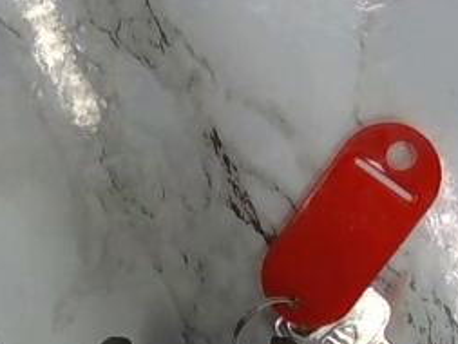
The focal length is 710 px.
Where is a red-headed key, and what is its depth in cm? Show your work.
Pixel: (377, 187)
Edge pixels: (283, 314), (419, 132)
Span in the image = √((419 − 283)² + (314 − 132)²) = 227 px
Physical span ≈ 4.9 cm
Depth = focal length × physical span / span in the image = 710 × 4.9 / 227 = 15.3 cm
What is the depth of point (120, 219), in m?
0.159
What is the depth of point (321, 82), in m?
0.149
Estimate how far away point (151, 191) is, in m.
0.156
